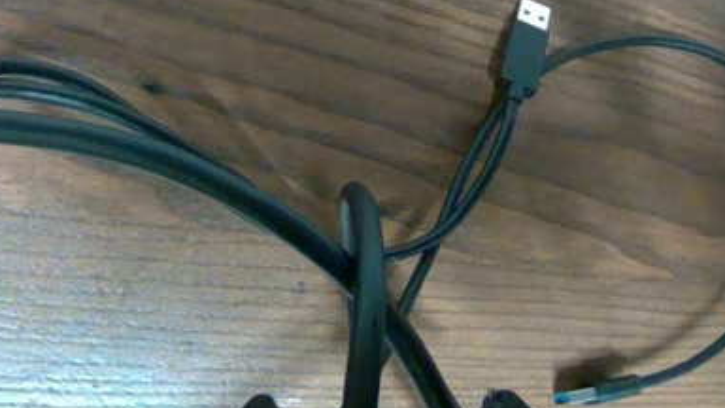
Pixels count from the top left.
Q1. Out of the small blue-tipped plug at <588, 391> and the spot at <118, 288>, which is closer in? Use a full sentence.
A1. The small blue-tipped plug at <588, 391> and the spot at <118, 288> differ in depth, and the closer of them is the spot at <118, 288>.

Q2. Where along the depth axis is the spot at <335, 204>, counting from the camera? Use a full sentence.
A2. The distance between the camera and the spot at <335, 204> comes out to 20.5 cm.

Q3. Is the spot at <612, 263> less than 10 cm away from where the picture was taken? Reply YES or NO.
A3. NO

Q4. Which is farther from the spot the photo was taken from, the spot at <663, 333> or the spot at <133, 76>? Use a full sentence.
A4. For the spot at <663, 333> versus the spot at <133, 76>, the deeper object is the spot at <663, 333>.

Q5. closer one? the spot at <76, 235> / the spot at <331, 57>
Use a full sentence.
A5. Measured from the camera, the closer of the spot at <76, 235> and the spot at <331, 57> is the spot at <76, 235>.

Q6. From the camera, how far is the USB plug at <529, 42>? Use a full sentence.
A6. The estimated depth of the USB plug at <529, 42> from the camera is 22.8 cm.

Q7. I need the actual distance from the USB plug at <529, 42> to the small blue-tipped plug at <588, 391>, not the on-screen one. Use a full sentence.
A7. As the crow flies, the USB plug at <529, 42> to the small blue-tipped plug at <588, 391> is 13.8 cm.

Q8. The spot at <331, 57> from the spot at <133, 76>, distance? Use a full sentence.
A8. The spot at <331, 57> and the spot at <133, 76> are 6.2 cm apart.

